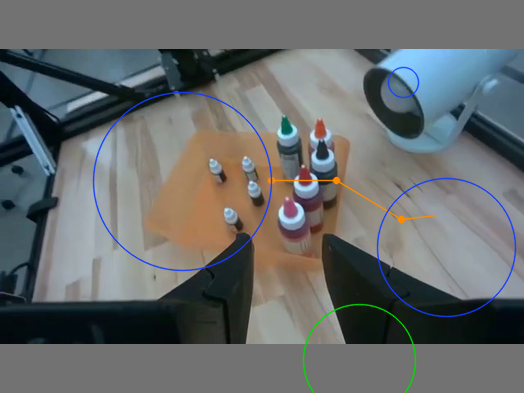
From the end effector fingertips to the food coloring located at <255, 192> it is 28 cm.
